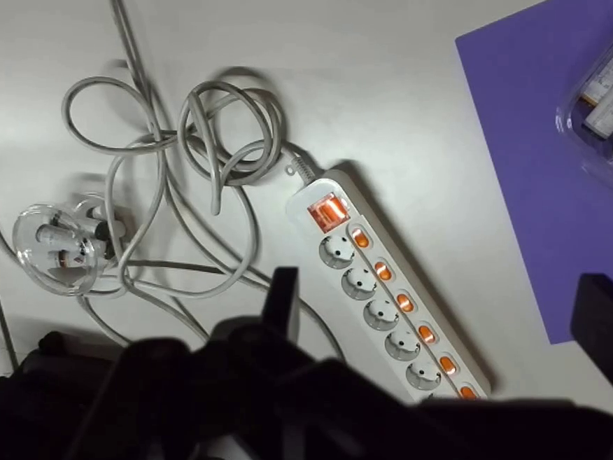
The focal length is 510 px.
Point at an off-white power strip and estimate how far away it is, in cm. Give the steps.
Location: (395, 311)
Edges: (354, 320), (416, 277)
Size in the image = √((416 - 354)² + (320 - 277)²) = 75 px
Physical size ≈ 8.2 cm
Distance = focal length · physical size / size in the image = 510 · 8.2 / 75 = 55.8 cm
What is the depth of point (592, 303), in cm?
15.1
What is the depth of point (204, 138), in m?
0.545
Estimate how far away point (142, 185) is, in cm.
62.0
